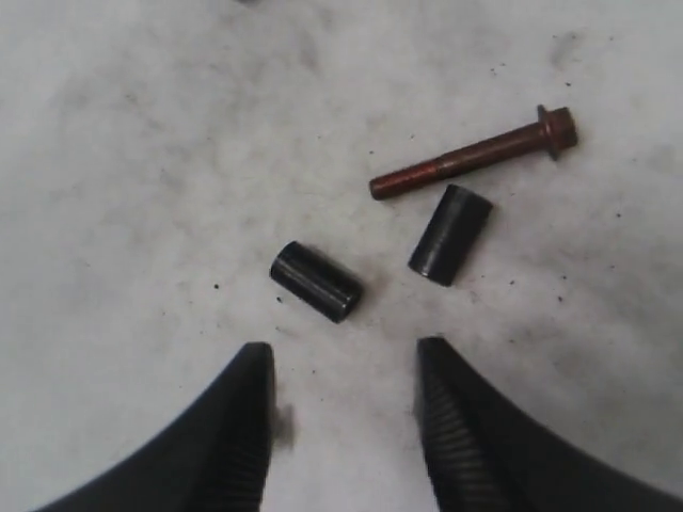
The bolt at 474,160 lies at roughly 19.1 cm from the camera.
The 3D distance between the surface at 160,173 and the surface at 459,45 comes to 13.7 cm.
From where the picture was taken, the surface at 414,397 is about 20.2 cm away.
The estimated depth of the surface at 160,173 from the camera is 23.5 cm.
The surface at 41,204 is at a depth of 25.2 cm.
